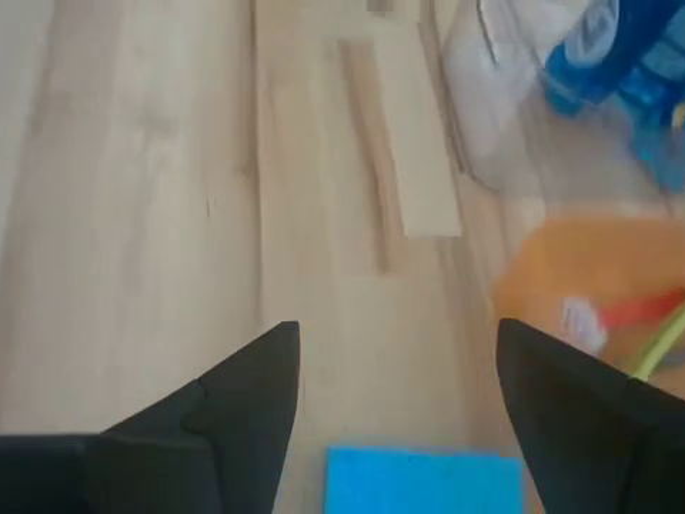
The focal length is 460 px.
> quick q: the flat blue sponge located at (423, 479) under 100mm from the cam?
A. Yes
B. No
B. No
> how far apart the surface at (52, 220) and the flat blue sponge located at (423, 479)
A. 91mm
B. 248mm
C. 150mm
B. 248mm
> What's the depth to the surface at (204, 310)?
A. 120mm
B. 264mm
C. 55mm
B. 264mm
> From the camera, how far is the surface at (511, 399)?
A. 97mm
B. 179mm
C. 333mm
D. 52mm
A. 97mm
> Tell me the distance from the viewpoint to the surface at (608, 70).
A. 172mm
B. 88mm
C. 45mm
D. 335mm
D. 335mm
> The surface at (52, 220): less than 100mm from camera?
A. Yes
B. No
B. No
